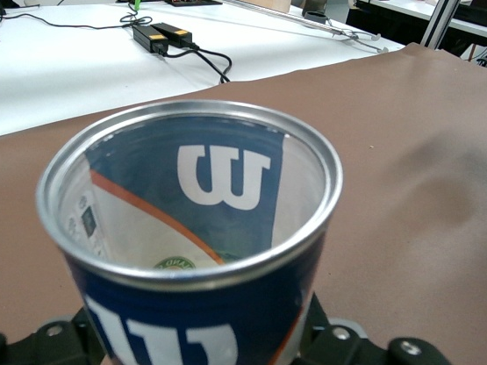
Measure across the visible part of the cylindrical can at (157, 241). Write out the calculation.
True size ≈ 6.5 cm
Edge pixels: (55, 241), (322, 241)
Size in pixels = 322 - 55 = 267 px
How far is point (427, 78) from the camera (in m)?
0.77
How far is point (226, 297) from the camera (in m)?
0.07
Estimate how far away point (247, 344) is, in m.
0.08
